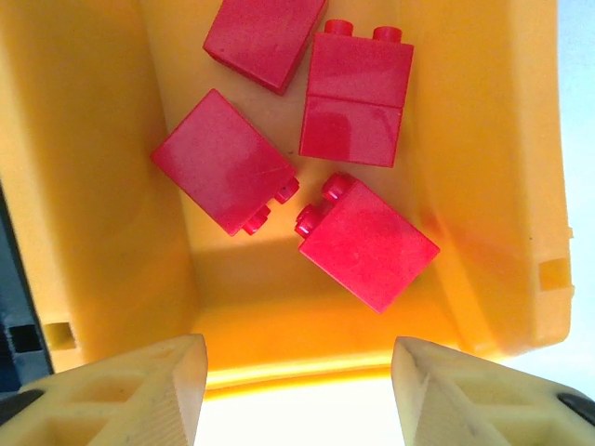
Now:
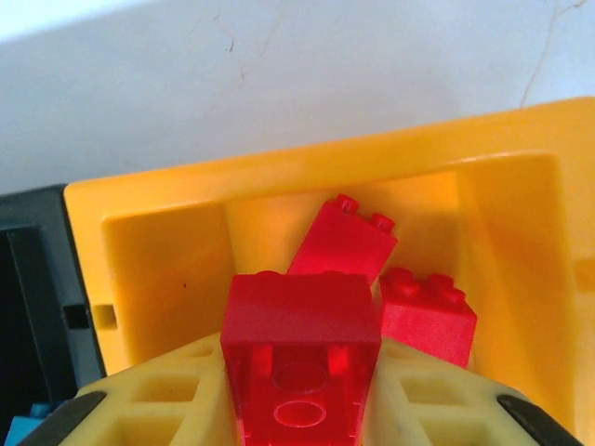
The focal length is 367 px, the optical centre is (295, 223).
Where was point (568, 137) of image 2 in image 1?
out of view
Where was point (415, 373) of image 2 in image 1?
on the gripper
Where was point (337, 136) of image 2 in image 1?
out of view
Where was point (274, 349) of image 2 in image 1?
moved
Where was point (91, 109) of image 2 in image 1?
out of view
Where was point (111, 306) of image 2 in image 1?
moved
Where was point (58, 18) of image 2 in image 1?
out of view
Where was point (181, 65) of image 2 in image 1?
out of view
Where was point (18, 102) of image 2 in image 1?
out of view
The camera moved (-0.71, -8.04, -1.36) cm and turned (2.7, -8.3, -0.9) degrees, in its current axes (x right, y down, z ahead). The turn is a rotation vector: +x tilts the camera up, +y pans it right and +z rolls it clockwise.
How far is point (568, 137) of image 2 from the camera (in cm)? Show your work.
Match in image 1: out of view, so can't triangulate
Depth by eye ≈ 7.4 cm
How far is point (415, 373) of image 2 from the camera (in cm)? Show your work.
Match in image 1: it moves with the camera, so can't triangulate
Depth by eye ≈ 7.2 cm
